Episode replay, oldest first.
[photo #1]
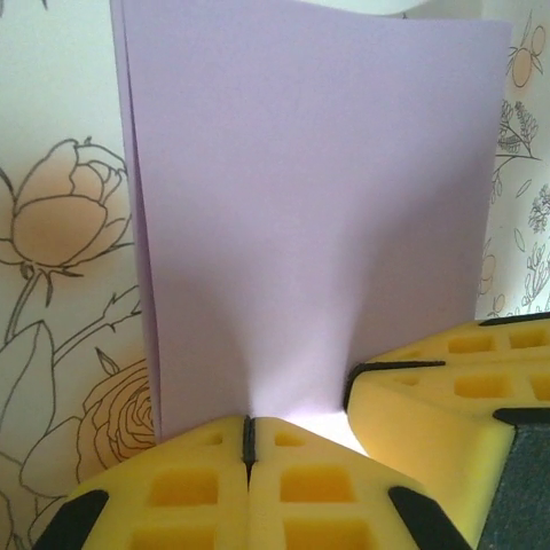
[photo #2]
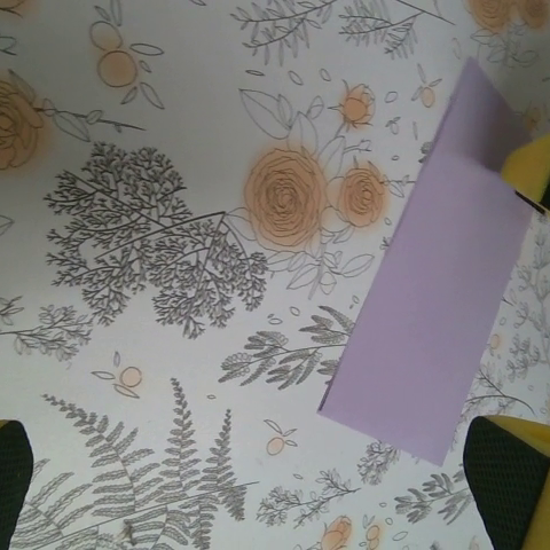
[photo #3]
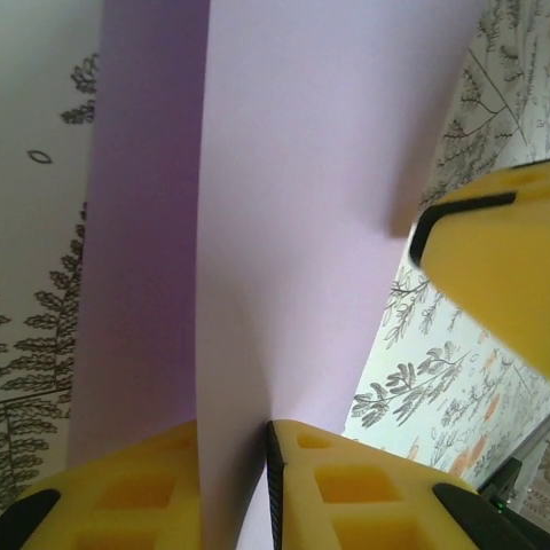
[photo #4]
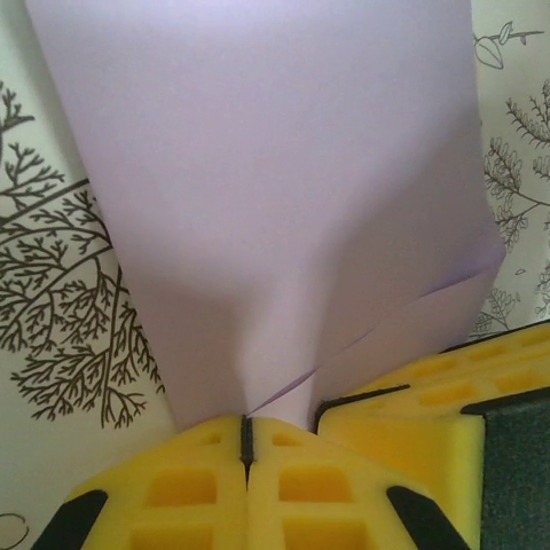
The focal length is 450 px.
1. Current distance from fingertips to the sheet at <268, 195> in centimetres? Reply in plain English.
Something like 5.1 cm.
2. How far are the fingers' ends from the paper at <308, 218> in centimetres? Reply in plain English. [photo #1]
Around 4.8 cm to the paper at <308, 218>.
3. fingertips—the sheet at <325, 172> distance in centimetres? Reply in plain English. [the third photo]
6.0 cm.
